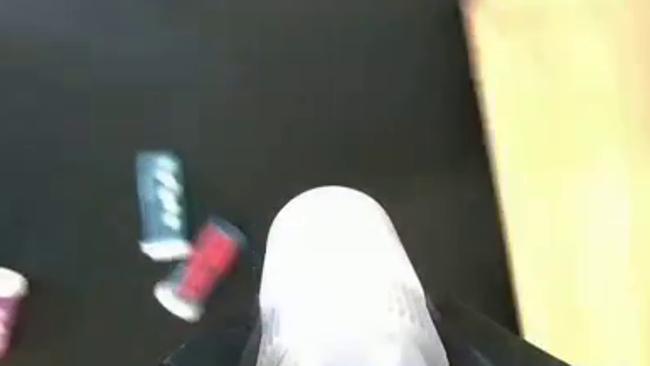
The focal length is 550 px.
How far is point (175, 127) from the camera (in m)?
0.349
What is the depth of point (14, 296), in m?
0.389
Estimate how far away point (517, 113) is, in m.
0.266
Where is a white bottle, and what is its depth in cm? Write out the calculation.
Location: (352, 361)
Edges: (263, 325), (433, 325)
Size in the image = 433 - 263 = 170 px
Actual size: about 2.8 cm
Distance = focal length * actual size / size in the image = 550 * 2.8 / 170 = 9.1 cm
